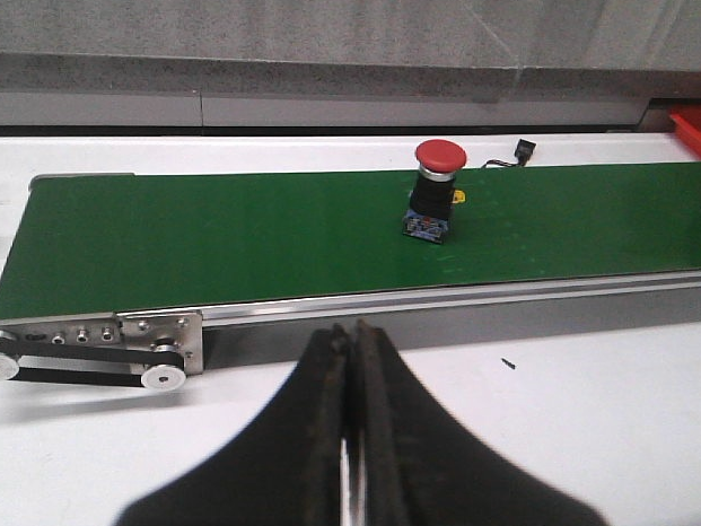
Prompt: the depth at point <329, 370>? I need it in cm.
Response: 10.0

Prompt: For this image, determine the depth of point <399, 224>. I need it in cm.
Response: 45.3

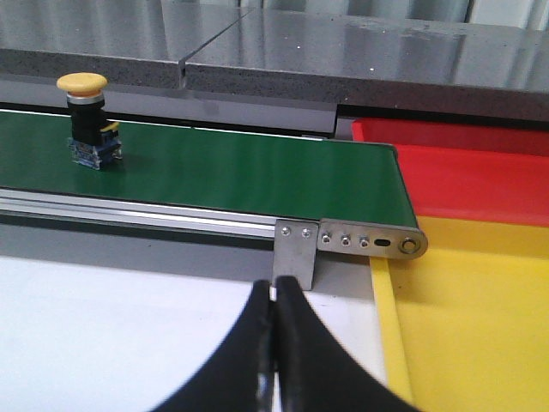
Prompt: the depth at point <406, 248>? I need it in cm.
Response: 31.8

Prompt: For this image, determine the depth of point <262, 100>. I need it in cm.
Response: 61.6

